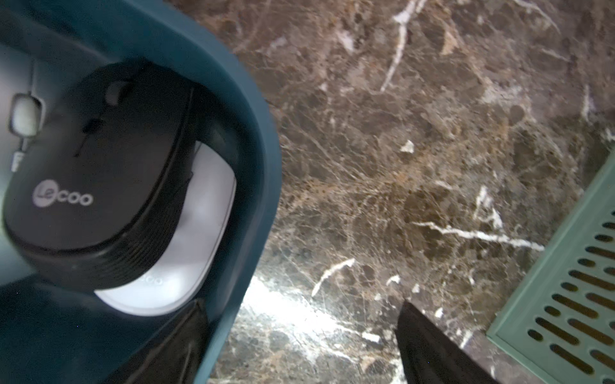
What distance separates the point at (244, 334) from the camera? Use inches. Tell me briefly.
Relative to the camera, the point at (244, 334) sits at a depth of 6.3 in.
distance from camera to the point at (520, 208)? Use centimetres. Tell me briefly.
The distance between the lens and the point at (520, 208) is 19.5 cm.
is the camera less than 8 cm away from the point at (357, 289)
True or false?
false
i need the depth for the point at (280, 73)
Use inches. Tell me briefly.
The depth of the point at (280, 73) is 5.4 in.
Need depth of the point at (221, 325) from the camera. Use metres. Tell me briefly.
The point at (221, 325) sits 0.081 m from the camera.
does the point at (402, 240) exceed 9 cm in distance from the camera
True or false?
true
